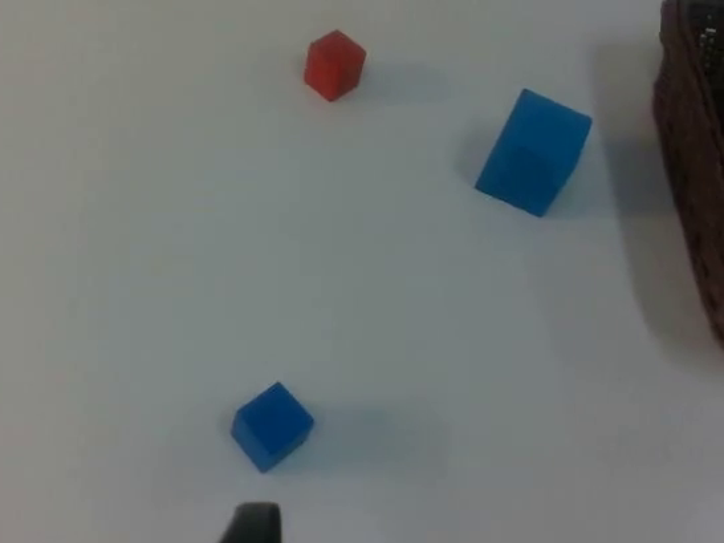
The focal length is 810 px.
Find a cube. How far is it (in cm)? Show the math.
Pixel: (336, 59)
Opposite edges: (315, 89), (352, 40)
Size in pixels = √((352 − 315)² + (89 − 40)²) = 61 px
Real size ≈ 3.9 cm
Depth = focal length × real size ÷ size in pixels = 810 × 3.9 ÷ 61 = 51.8 cm
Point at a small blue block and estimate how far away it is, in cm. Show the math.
Pixel: (533, 158)
Opposite edges: (500, 138), (571, 171)
Size in pixels = √((571 − 500)² + (171 − 138)²) = 78 px
Real size ≈ 4.7 cm
Depth = focal length × real size ÷ size in pixels = 810 × 4.7 ÷ 78 = 48.8 cm
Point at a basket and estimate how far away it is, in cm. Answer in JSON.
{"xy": [690, 82], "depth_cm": 52.7}
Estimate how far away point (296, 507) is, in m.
0.405
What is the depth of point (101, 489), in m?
0.394
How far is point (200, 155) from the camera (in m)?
0.513
